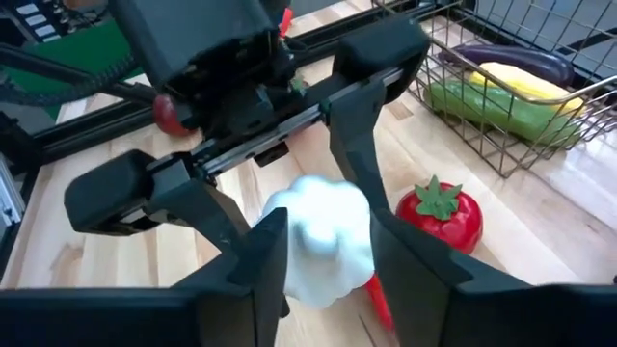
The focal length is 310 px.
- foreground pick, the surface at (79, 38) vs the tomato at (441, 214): the tomato at (441, 214)
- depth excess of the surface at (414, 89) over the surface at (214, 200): 30 centimetres
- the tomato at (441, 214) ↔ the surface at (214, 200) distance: 18 centimetres
